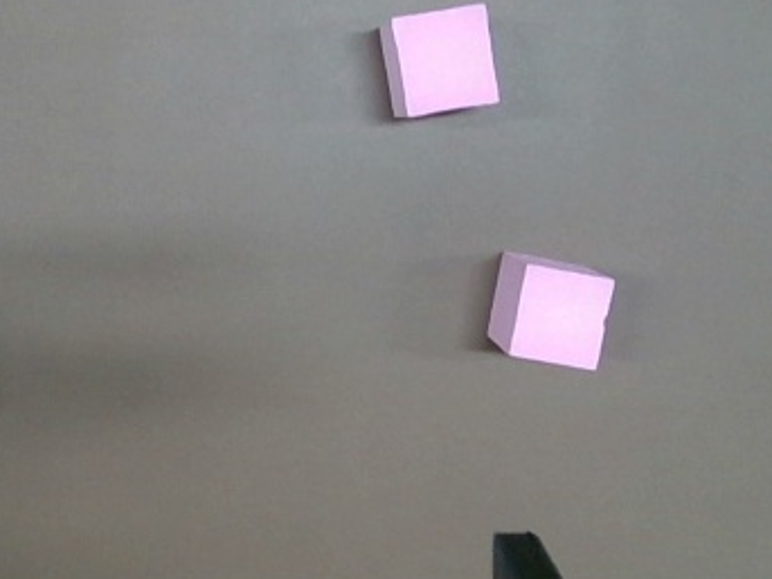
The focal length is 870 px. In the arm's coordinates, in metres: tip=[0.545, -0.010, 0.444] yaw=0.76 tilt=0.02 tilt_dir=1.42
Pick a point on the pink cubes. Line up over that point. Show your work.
Pink cubes: at (437, 59)
Going straight down, the gripper lands at: (265, 248)
Offset right in the image: about 0.111 m
Offset up in the image: about 0.124 m
Image right, in the arm's axes = (cos(yaw), sin(yaw)) = (cos(0.76), sin(0.76)) = (0.725, 0.689)
Image up, in the arm's axes = (-sin(yaw), cos(yaw)) = (-0.689, 0.725)
Move = offset right * image right + offset up * image up = 0.111 * (0.725, 0.689) + 0.124 * (-0.689, 0.725) = (-0.005, 0.166) m
Goal = tip + move = (0.545, -0.010) + (-0.005, 0.166) = (0.540, 0.156) m
Length of the move = sqrt((-0.005)^2 + 0.166^2) = 0.166 m
Lined up before the move (within 0.02 m)? 0.166 >= 0.02, so no
